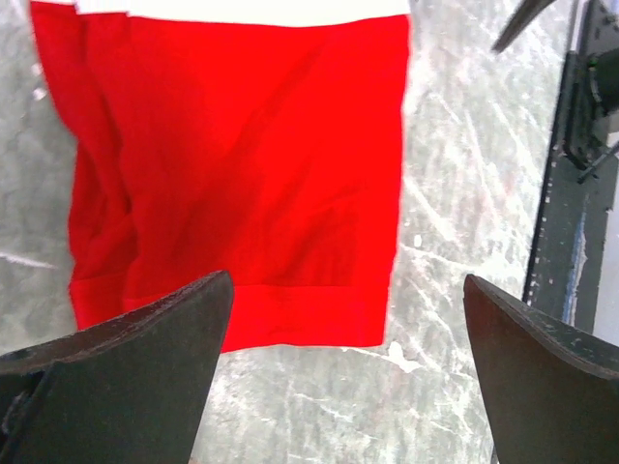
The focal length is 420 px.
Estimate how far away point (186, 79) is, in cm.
20.4
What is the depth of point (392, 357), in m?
0.285
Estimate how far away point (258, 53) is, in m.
0.228
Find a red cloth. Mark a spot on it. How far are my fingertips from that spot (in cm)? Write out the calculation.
Where the fingertips would meet: pixel (346, 283), depth ≈ 14.9 cm
Red cloth: pixel (237, 179), depth ≈ 21.7 cm
Forward = object depth − fingertip depth = 21.7 − 14.9 = 6.8 cm
Right of the fingertips ≈ -6.0 cm
Down from the fingertips ≈ -4.6 cm
Total distance = √(forward² + right² + down²) = √(6.8² + (-6.0)² + (-4.6)²) = 10.2 cm
